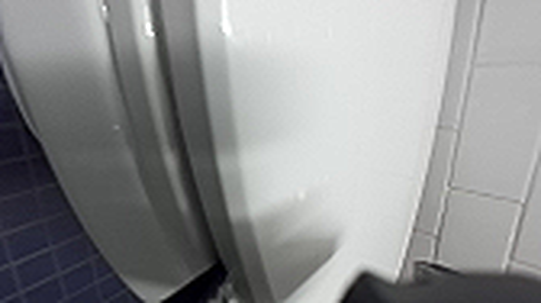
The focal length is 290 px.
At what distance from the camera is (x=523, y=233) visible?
35.0cm

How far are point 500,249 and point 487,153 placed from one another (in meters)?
0.128

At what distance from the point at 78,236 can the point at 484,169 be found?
24.97 inches

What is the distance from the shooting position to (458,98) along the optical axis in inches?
14.20

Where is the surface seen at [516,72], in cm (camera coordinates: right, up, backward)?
(28.0, 9.8, -32.2)

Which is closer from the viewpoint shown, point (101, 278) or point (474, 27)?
point (474, 27)

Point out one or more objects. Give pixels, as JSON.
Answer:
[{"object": "lid", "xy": [339, 120]}]

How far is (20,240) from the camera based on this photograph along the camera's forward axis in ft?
1.442

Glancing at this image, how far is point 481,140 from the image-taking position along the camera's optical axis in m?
0.355

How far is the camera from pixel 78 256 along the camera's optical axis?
0.511 metres

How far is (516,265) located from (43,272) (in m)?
0.692

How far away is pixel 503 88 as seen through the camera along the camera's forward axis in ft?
1.088

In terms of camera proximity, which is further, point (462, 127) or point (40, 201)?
point (40, 201)

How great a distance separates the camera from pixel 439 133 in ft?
1.257

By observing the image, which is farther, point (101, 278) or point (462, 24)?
point (101, 278)

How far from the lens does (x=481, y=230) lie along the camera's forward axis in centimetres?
37.7

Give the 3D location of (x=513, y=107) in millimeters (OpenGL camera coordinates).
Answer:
(284, 59, -330)

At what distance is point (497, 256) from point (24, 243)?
67.8 centimetres
